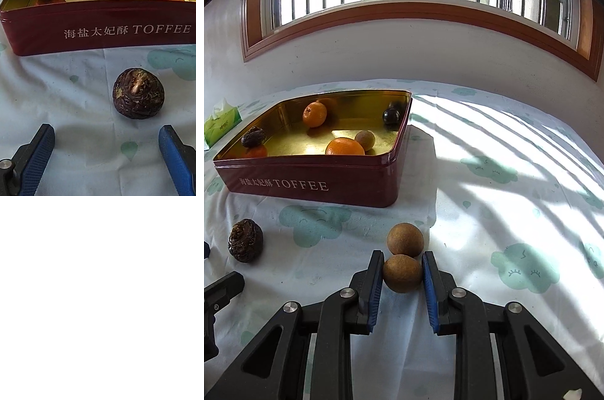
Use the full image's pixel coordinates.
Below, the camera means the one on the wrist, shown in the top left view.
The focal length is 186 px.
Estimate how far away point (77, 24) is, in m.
0.151
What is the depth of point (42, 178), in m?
0.103
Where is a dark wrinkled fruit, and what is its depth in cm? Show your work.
Location: (137, 93)
Edge pixels: (112, 93), (164, 93)
Span in pixels = 164 - 112 = 52 px
Physical span ≈ 3.7 cm
Distance = focal length * physical span / span in pixels = 186 * 3.7 / 52 = 13.2 cm
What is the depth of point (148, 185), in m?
0.102
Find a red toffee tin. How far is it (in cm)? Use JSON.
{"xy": [113, 31], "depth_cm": 16.1}
